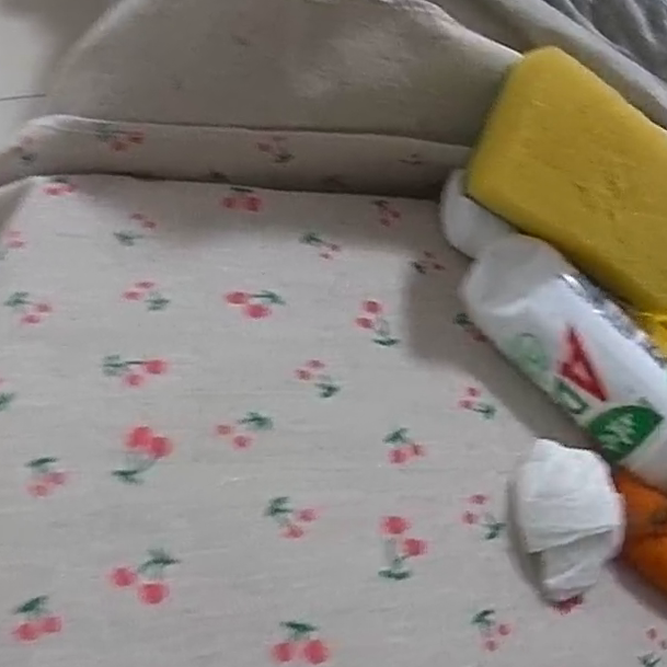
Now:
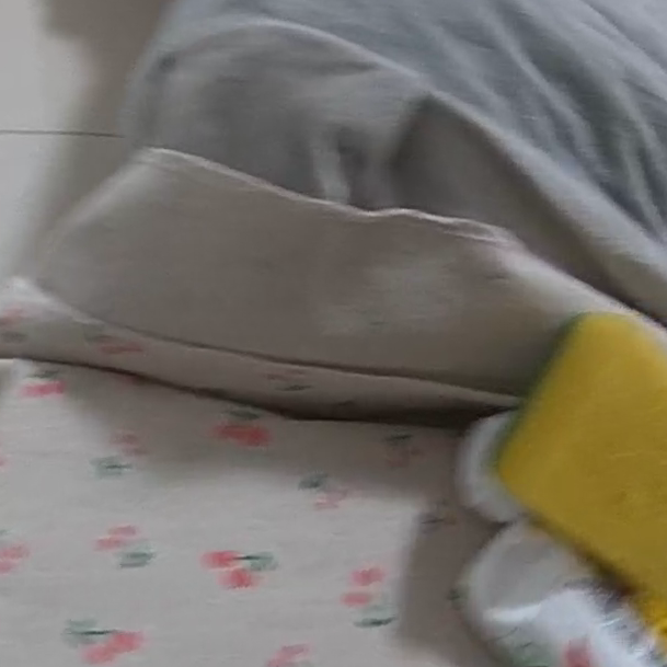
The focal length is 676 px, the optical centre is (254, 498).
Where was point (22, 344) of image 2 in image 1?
[35, 163]
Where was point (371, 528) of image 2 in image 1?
[369, 271]
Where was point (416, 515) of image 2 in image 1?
[407, 262]
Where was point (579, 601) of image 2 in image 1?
[568, 290]
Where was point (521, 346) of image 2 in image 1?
[471, 98]
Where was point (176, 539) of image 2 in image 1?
[194, 286]
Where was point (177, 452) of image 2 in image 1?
[186, 222]
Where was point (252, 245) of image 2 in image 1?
[232, 29]
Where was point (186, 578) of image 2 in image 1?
[207, 315]
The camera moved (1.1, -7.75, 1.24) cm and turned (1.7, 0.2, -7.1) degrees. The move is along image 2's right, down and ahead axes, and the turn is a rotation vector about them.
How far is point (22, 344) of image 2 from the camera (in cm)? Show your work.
Match in image 1: (35, 163)
Lens distortion: too large to triangulate
Estimated depth ≈ 21.4 cm
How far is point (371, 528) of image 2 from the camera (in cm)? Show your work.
Match in image 1: (369, 271)
Lens distortion: too large to triangulate
Estimated depth ≈ 21.7 cm
